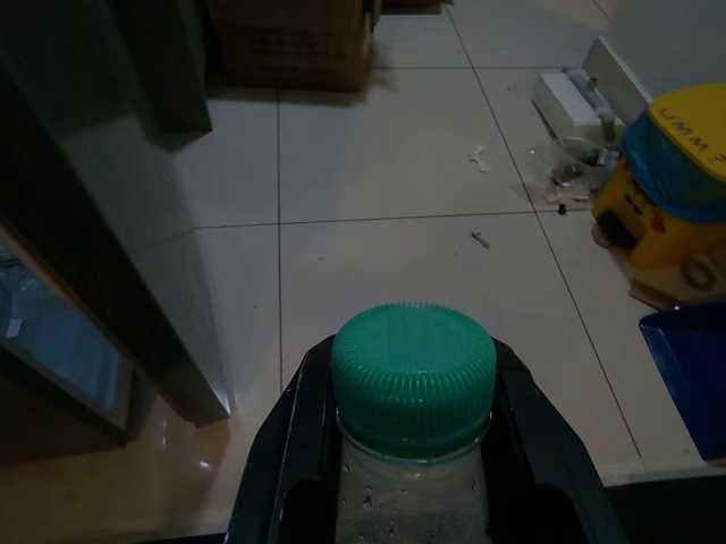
[request] Is the green ribbed cap located at (412, 381) further back in the scene than the point at (545, 261)? Write 1 for yes and 0 for no.
[reply] 0
[request] Depth of the bottle located at (412, 498) from the viewer? Tell me briefly.
[reply] About 0.068 m.
[request] How far does the point at (551, 200) lie from the point of view of this shot? Tell me briefly.
[reply] Maybe 0.933 m.
[request] Length of the straight line joining the green ribbed cap located at (412, 381) and the point at (581, 154)? Tell me briefly.
[reply] Looks like 1.021 m.
